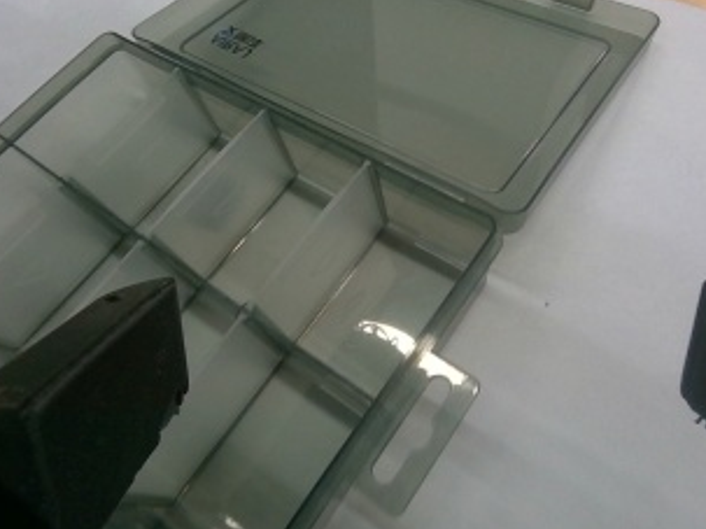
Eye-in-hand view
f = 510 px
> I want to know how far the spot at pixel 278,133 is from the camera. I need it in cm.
The z-distance from the camera to the spot at pixel 278,133 is 20.0 centimeters.
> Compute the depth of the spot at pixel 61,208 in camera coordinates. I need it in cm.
In this image, the depth of the spot at pixel 61,208 is roughly 19.8 centimeters.
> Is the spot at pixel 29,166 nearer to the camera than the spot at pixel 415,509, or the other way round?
In this photo, of the spot at pixel 415,509 and the spot at pixel 29,166, the one closer to the camera is the spot at pixel 415,509.
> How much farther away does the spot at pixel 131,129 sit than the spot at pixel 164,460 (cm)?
The spot at pixel 131,129 is more remote from the camera than the spot at pixel 164,460 by 4.9 centimeters.
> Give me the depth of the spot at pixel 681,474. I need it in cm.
Judging by eye, the spot at pixel 681,474 is 14.8 centimeters from the camera.
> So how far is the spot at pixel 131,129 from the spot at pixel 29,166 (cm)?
The segment joining the spot at pixel 131,129 and the spot at pixel 29,166 has a length of 6.1 centimeters.
